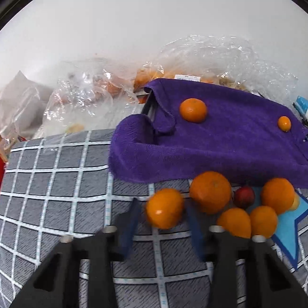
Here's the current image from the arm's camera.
Estimate the true distance between the spot at pixel x=241, y=214 and the small red fruit seen at x=243, y=197.
[A] 4.4 inches [B] 9.2 inches [C] 2.1 inches [D] 1.0 inches
=> D
Depth of the spot at pixel x=187, y=266 from the viewer?
[A] 7.2 inches [B] 3.5 inches [C] 1.7 inches [D] 14.8 inches
=> B
How big is the depth gap between the spot at pixel x=144, y=155 and the orange seen at x=164, y=208?
=> 1.0 inches
Work out how far the spot at pixel x=229, y=223 is from the camera's viewpoint.
[A] 2.2 inches [B] 3.6 inches
=> B
Tell me the distance from the viewpoint to the small red fruit seen at x=243, y=197.
[A] 28.0 inches [B] 4.5 inches [C] 8.3 inches [D] 15.2 inches
=> B
If you measured from the camera, how much farther would the spot at pixel x=195, y=157 be than the spot at pixel x=241, y=214?
[A] 0.3 inches [B] 1.2 inches [C] 0.8 inches [D] 0.5 inches
=> B
